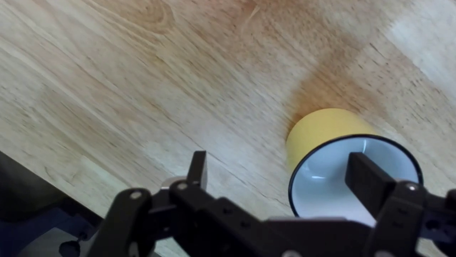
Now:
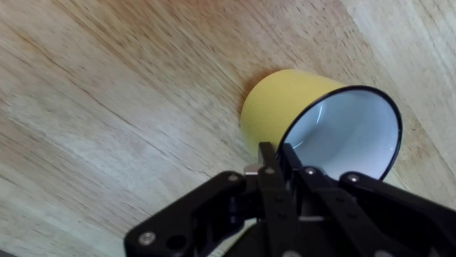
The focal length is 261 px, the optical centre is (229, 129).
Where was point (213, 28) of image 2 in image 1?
[282, 88]
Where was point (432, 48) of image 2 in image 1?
out of view
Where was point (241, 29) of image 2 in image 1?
[306, 87]
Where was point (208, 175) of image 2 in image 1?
[280, 202]
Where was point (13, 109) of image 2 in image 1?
[145, 149]
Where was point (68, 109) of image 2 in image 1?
[178, 149]
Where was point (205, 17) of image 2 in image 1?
[276, 81]
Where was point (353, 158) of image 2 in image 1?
hidden
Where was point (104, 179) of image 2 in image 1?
hidden
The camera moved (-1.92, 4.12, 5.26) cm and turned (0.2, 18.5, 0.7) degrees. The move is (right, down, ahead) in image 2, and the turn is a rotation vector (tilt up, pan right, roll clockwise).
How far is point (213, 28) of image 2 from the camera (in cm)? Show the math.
In image 1: (282, 88)
Lens distortion: small
Without the rotation = (282, 88) rotated by (-0.2, -18.5, -0.7) degrees = (196, 89)
Shift in y = 89 - 28 = 61 px
Pixels from centre = 89 - 129 = -40 px
Depth = (focal length * move down - pixels from centre * move ahead) / shift = (261 * 4.12 - (-40) * 5.26) / 61 = (1075.32 - (-210.4)) / 61 = 1285.72 / 61 = 21.1 cm
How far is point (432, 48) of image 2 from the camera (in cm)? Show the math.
In image 1: out of view, so can't triangulate
Estimated depth ~ 25.5 cm
